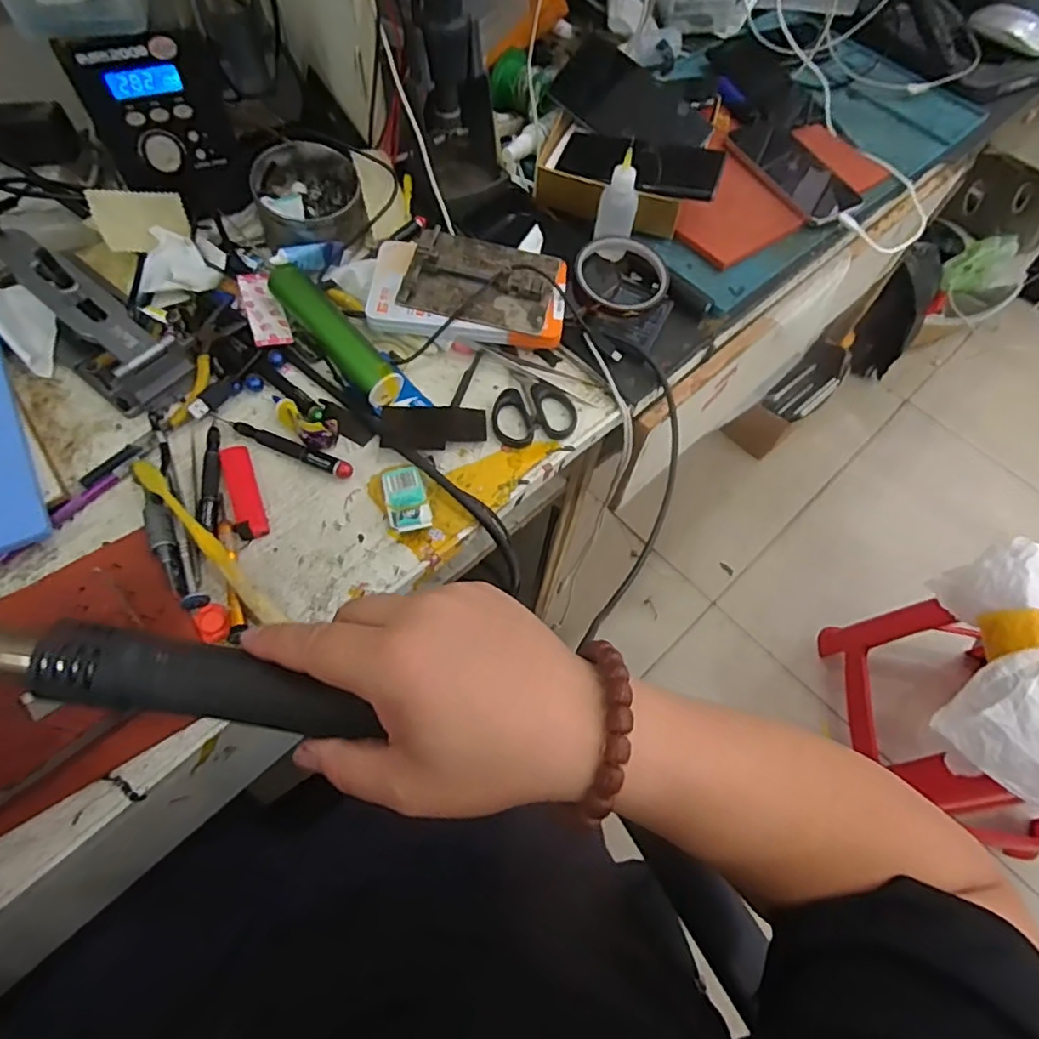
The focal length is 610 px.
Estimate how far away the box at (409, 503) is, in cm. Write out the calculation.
Opposite edges: (400, 467), (412, 532)
Real size across the line of sight ≈ 5.1 cm
Size in pixels = √((412 − 400)² + (532 − 467)²) = 66 px
Depth = focal length × real size ÷ size in pixels = 610 × 5.1 ÷ 66 = 47.1 cm
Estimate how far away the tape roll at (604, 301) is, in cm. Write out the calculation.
Opposite edges: (574, 276), (669, 276)
Real size across the line of sight ≈ 8.9 cm
Size in pixels = 669 − 574 = 95 px
Depth = focal length × real size ÷ size in pixels = 610 × 8.9 ÷ 95 = 57.1 cm
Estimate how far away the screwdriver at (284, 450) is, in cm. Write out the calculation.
Opposite edges: (229, 423), (352, 473)
Real size across the line of sight ≈ 10.4 cm
Size in pixels = √((352 − 229)² + (473 − 423)²) = 133 px
Depth = focal length × real size ÷ size in pixels = 610 × 10.4 ÷ 133 = 47.7 cm
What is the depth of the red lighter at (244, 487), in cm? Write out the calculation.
Opposite edges: (231, 446), (255, 539)
Real size across the line of sight ≈ 7.3 cm
Size in pixels = √((255 − 231)² + (539 − 446)²) = 96 px
Depth = focal length × real size ÷ size in pixels = 610 × 7.3 ÷ 96 = 46.4 cm
